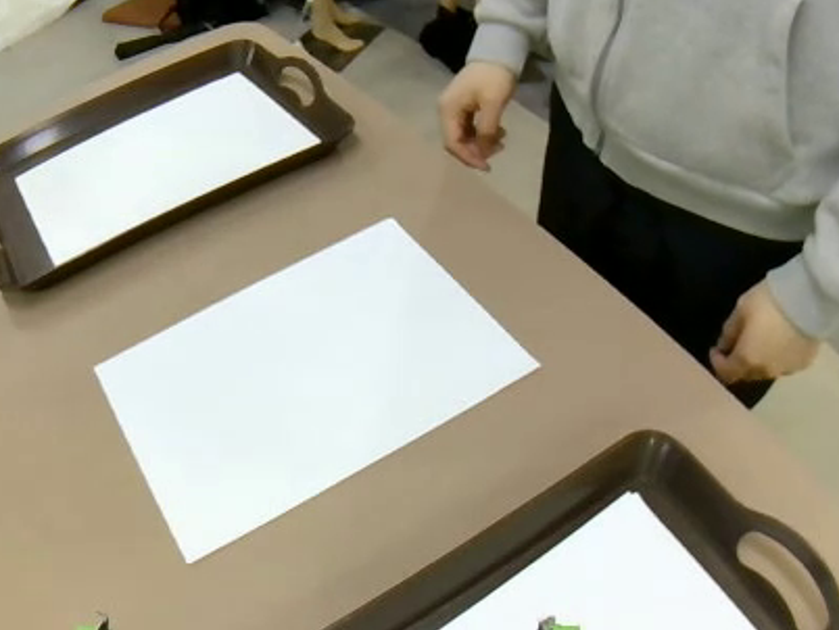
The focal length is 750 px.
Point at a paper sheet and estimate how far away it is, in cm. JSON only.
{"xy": [326, 366], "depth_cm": 57.9}
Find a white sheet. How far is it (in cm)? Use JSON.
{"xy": [224, 130], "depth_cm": 78.6}
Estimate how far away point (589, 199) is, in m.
0.727
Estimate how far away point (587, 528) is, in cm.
46.5
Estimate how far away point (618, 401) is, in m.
0.523
